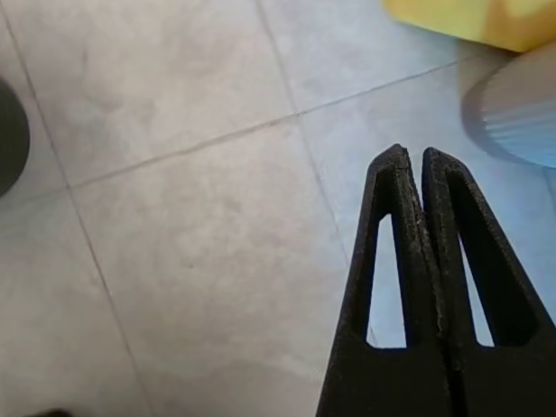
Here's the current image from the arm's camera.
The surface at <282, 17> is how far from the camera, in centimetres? Around 75.8 centimetres.
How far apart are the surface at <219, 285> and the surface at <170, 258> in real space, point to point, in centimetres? Straight line: 7.2 centimetres.
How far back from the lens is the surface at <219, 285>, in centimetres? That's 78.3 centimetres.
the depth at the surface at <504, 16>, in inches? It's 22.3 inches away.
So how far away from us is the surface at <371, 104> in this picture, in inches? I'd say 30.0 inches.
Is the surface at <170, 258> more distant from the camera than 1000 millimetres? Nope
